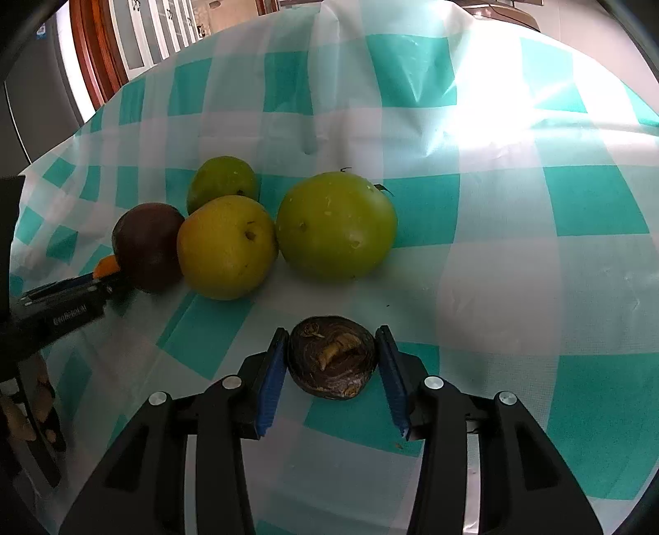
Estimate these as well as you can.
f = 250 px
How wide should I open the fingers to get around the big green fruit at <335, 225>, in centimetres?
6.3 centimetres
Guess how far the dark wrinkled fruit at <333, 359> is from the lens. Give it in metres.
0.099 metres
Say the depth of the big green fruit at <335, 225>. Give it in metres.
0.117 metres
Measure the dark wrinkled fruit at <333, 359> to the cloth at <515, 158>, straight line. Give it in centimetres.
15.0 centimetres
